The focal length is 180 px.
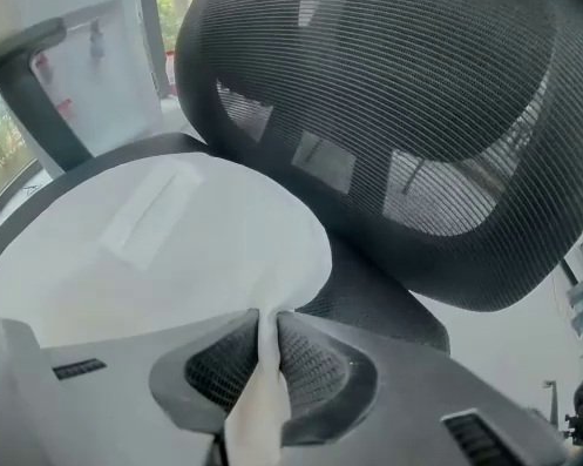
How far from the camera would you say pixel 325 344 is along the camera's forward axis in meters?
0.073

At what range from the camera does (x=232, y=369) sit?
79mm

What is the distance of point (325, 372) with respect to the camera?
70 mm

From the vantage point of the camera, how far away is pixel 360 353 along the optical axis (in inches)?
2.46

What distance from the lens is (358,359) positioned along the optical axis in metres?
0.060

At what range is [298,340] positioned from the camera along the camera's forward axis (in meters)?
0.087

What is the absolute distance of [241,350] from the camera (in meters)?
0.085

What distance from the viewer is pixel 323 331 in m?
0.080
